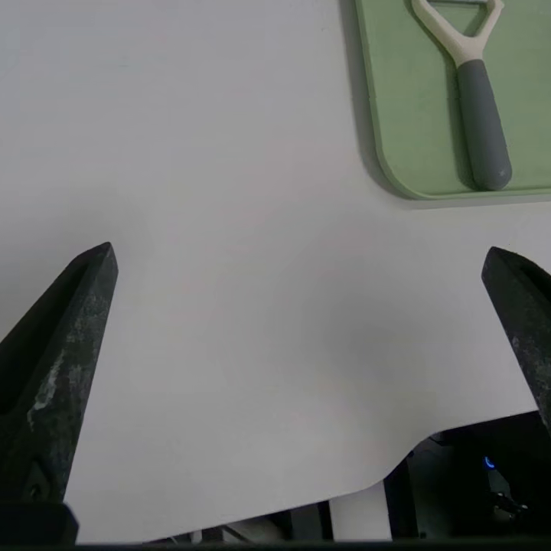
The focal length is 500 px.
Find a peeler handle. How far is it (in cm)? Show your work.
Pixel: (477, 100)
Endpoints: (470, 61), (495, 189)
Size in the image = sqrt((495 - 470)^2 + (189 - 61)^2) = 130 px
Real size ≈ 8.6 cm
Distance from the camera = focal length * real size / size in the image = 500 * 8.6 / 130 = 33.1 cm
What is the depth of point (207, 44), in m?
0.288
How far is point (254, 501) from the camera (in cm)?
26.9
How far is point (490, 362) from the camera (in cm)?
31.7
